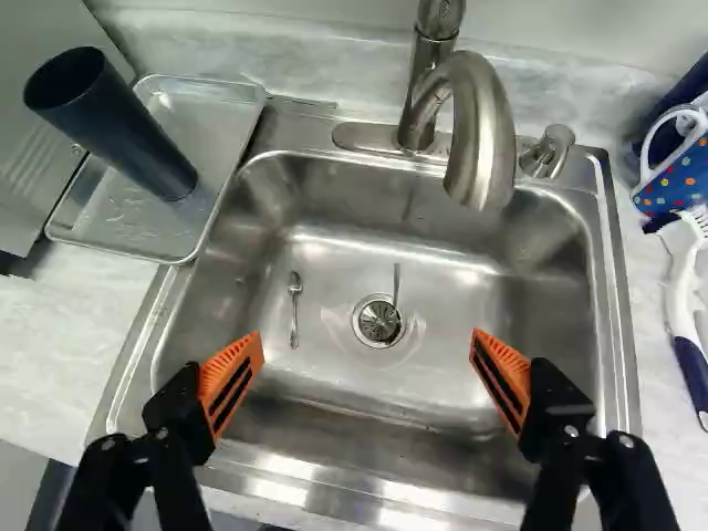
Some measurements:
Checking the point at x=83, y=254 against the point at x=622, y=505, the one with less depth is the point at x=622, y=505.
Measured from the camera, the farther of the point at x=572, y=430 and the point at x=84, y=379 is the point at x=84, y=379.
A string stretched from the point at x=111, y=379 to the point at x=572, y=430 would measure 19 inches.
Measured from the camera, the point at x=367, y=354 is 20 inches away.
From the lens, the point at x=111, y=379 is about 13 inches away.
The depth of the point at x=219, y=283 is 15 inches.
